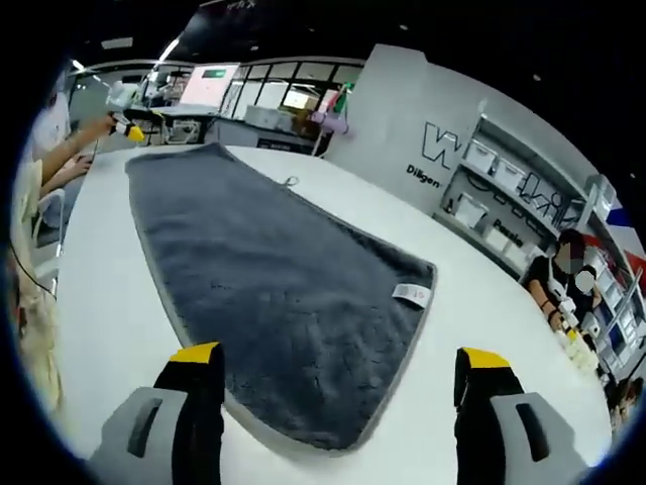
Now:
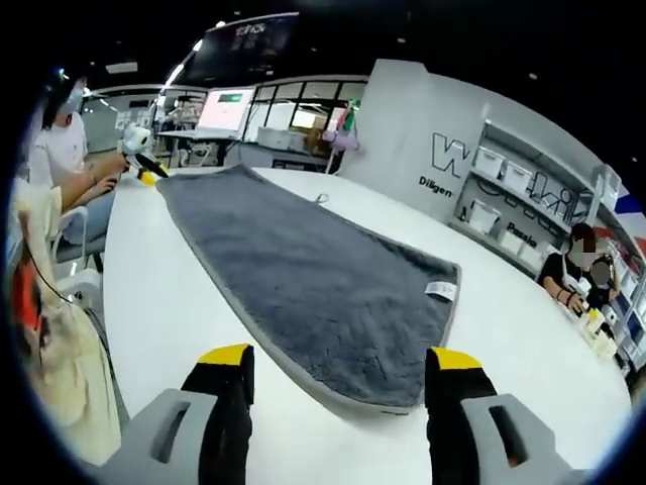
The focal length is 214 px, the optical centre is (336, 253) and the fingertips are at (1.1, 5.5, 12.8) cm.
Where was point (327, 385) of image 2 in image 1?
[250, 411]
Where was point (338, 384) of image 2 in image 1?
[262, 411]
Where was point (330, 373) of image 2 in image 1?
[255, 396]
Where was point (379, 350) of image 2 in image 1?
[320, 369]
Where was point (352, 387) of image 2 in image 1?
[279, 416]
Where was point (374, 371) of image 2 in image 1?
[311, 396]
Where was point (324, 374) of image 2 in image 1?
[248, 397]
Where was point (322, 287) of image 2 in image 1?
[268, 287]
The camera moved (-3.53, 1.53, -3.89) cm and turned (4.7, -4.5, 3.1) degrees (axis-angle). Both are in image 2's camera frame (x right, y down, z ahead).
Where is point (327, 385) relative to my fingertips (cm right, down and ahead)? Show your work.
Same point in image 1: (250, 411)
Lens distortion: too large to triangulate
Depth by eye ≈ 13.7 cm
Right of the camera ≈ -0.6 cm
Down from the camera ≈ 9.8 cm
From the fingertips = (right, down, depth) − fingertips = (-0.6, 9.8, 13.7) − (1.1, 5.5, 12.8) = (-1.7, 4.3, 0.9) cm
Between the fingers? no
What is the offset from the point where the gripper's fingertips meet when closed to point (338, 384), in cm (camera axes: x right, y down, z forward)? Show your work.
Same point in image 1: (262, 411)
Lens distortion: too large to triangulate
Depth by eye ≈ 14.0 cm
Right of the camera ≈ 0.2 cm
Down from the camera ≈ 9.9 cm
From the fingertips = (right, down, depth) − fingertips = (0.2, 9.9, 14.0) − (1.1, 5.5, 12.8) = (-0.9, 4.4, 1.2) cm
Between the fingers? no
